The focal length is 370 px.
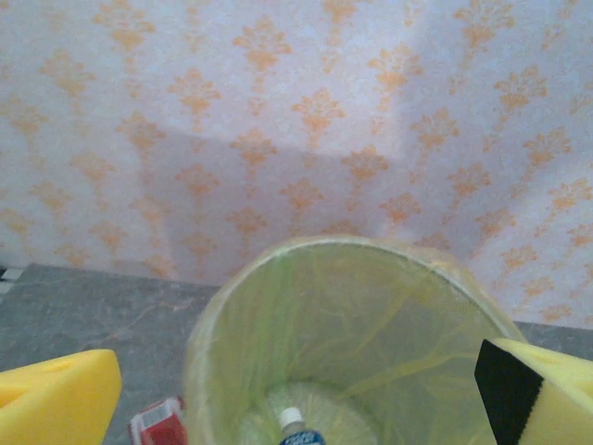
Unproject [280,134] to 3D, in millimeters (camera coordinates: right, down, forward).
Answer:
(-14, -108, 445)

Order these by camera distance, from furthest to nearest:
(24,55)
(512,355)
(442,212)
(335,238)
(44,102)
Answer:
(442,212)
(44,102)
(24,55)
(335,238)
(512,355)

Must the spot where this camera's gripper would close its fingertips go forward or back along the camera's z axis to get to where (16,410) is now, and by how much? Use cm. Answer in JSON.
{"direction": "back", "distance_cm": 3.1}

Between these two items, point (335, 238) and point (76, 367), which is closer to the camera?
point (76, 367)

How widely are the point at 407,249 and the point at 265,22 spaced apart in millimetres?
267

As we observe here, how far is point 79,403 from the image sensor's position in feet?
0.258

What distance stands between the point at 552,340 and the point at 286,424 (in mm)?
520

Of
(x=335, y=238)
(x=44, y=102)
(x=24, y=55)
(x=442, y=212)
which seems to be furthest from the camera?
(x=442, y=212)

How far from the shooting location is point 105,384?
89 mm

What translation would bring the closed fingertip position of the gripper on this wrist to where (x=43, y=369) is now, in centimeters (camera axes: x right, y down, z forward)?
(-5.6, -0.3, -1.5)

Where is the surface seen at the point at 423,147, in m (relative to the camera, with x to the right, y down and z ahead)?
(0.163, -0.094, 0.450)

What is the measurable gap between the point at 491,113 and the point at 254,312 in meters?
0.347

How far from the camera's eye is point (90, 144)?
463 millimetres

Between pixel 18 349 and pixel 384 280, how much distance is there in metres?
0.516

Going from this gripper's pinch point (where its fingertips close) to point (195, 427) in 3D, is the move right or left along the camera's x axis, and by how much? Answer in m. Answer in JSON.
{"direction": "left", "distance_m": 0.060}

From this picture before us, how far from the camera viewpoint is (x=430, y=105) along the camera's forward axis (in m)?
0.413

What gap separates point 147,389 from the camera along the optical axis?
0.498 meters

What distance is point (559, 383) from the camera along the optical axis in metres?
0.066

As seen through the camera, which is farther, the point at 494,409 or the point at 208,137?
the point at 208,137

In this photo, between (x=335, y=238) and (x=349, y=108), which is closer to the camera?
(x=335, y=238)

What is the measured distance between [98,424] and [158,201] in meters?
0.466

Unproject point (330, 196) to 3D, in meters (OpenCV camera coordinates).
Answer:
(0.053, -0.038, 0.504)

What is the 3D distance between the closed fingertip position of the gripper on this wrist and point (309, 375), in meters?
0.454

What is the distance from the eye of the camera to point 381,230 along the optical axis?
0.543m

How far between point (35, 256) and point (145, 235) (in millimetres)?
211

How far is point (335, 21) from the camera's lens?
1.182 feet

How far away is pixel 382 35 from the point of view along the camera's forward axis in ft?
1.205
